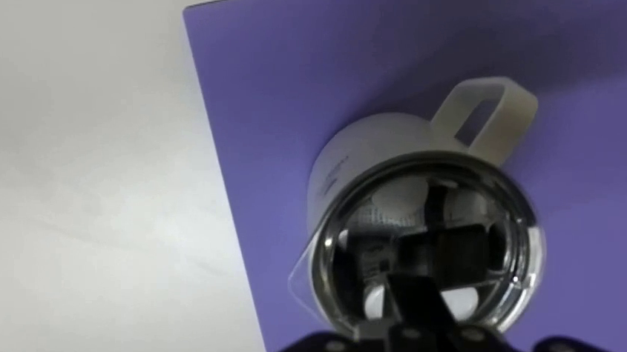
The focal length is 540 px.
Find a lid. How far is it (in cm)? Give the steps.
Location: (431, 218)
Edge pixels: (308, 245), (543, 239)
Span in the image = sqrt((543 - 308)**2 + (245 - 239)**2) = 235 px
Real span ~ 8.3 cm
Distance = focal length * real span / span in the image = 540 * 8.3 / 235 = 19.1 cm
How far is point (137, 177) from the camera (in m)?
0.28
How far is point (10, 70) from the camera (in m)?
0.26
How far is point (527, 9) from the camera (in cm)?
25.8
